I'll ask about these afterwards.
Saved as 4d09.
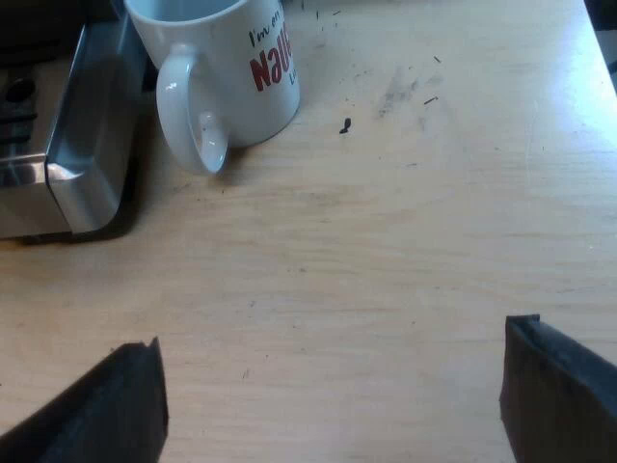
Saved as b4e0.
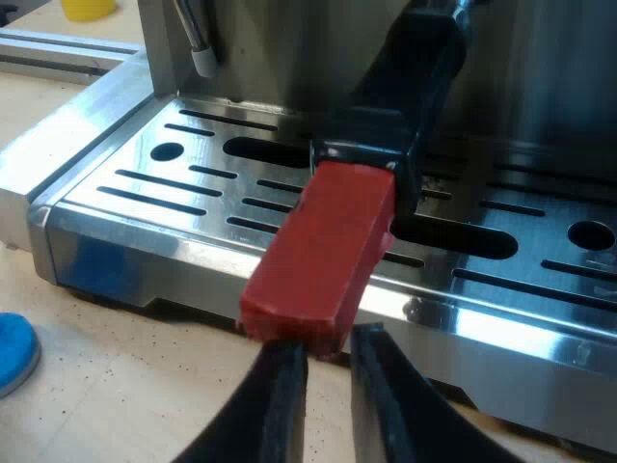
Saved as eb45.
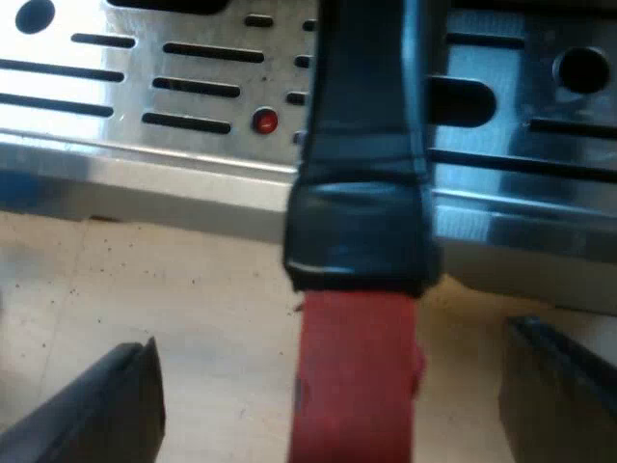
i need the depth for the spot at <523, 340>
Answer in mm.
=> Approximately 99 mm
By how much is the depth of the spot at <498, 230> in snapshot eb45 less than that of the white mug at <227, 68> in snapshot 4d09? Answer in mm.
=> 117 mm
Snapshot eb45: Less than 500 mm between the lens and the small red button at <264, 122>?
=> Yes
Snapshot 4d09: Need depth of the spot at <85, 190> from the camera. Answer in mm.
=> Approximately 319 mm
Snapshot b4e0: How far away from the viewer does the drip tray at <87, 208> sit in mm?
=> Approximately 303 mm
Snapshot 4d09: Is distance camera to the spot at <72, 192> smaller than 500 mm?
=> Yes
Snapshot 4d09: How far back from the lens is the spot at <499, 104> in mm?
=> Approximately 361 mm
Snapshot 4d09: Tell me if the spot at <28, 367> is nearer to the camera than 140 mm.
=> No
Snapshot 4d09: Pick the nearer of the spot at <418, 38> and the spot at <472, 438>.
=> The spot at <472, 438>
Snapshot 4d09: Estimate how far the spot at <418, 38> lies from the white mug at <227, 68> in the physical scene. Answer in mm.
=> Approximately 150 mm
